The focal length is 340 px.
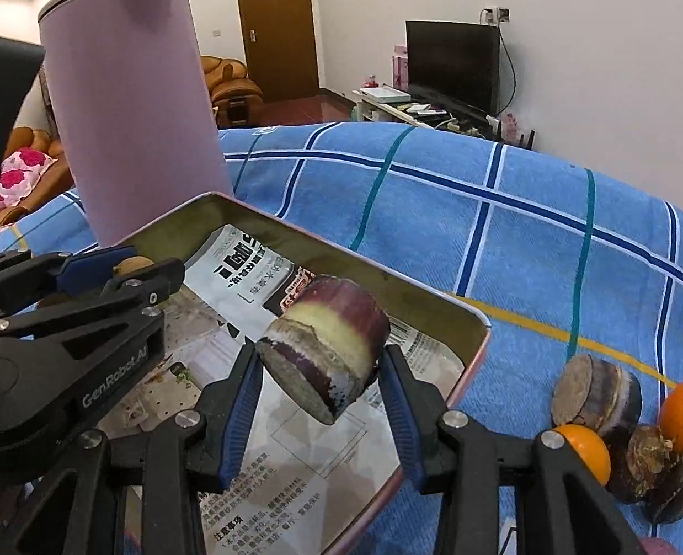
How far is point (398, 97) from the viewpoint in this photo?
1.858 meters

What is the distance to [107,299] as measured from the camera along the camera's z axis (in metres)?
0.098

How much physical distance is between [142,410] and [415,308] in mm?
149

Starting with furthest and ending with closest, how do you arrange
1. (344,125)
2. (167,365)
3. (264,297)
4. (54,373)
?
(344,125) → (264,297) → (167,365) → (54,373)

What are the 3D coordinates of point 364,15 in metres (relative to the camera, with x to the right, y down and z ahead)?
(0.248, -2.288, 2.314)

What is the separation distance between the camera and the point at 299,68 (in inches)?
145.31

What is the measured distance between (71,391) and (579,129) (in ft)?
5.110

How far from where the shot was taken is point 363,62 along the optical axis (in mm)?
2654

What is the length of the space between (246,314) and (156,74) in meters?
0.171

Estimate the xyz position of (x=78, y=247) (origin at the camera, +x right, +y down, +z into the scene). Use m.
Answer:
(-0.256, -0.027, 0.256)

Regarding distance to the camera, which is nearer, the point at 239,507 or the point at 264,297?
the point at 239,507

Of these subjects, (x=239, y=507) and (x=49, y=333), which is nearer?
(x=49, y=333)

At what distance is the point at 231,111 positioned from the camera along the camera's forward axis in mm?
2752

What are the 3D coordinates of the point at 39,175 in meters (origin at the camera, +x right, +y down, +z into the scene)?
(-2.425, -0.809, 1.823)

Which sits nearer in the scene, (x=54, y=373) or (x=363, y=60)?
(x=54, y=373)

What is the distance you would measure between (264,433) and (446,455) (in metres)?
0.097

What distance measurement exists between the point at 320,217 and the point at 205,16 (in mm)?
4287

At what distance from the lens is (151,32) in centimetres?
14.9

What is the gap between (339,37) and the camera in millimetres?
2939

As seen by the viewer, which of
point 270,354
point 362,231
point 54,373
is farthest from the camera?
point 362,231

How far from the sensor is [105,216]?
0.212 meters

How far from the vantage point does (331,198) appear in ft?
0.836

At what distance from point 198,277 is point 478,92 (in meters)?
1.650
